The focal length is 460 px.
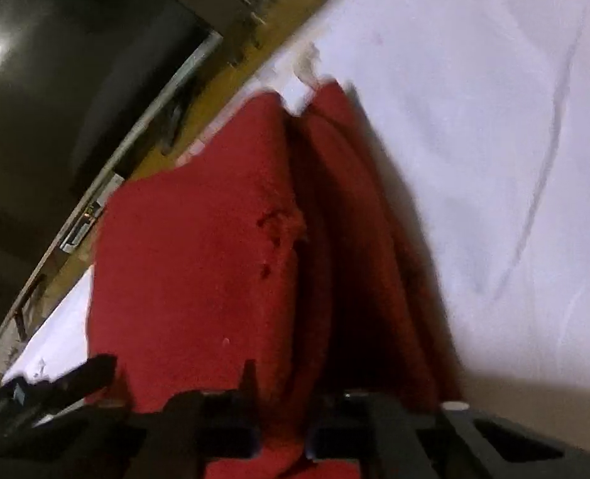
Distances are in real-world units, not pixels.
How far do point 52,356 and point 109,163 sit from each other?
1.869ft

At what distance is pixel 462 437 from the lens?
0.074 m

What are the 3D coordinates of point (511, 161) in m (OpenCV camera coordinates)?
(0.086, -0.032, 0.172)

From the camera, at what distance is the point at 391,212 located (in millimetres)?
202

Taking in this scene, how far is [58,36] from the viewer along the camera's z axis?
0.765 metres

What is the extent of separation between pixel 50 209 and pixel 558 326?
112.7 cm

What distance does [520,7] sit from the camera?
21.0 cm

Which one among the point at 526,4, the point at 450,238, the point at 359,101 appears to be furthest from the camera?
the point at 359,101

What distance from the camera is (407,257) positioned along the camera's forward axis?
0.181 meters

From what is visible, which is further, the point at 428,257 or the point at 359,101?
the point at 359,101

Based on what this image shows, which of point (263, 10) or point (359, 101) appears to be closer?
point (359, 101)

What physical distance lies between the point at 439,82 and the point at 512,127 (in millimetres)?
63

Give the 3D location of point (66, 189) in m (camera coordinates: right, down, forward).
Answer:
(-0.529, -0.120, 0.998)

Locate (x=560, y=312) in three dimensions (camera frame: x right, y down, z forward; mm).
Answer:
(83, 22, 129)

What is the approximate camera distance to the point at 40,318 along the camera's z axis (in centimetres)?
113.9

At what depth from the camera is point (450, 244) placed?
6.91 inches

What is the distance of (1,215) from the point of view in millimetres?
1008

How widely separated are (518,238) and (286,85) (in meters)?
0.266

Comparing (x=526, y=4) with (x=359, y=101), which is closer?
(x=526, y=4)

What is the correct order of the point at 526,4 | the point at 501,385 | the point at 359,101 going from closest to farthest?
the point at 501,385, the point at 526,4, the point at 359,101

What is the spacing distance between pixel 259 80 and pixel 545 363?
370mm

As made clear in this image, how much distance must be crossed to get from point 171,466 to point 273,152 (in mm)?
160

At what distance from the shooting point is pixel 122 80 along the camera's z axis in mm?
858
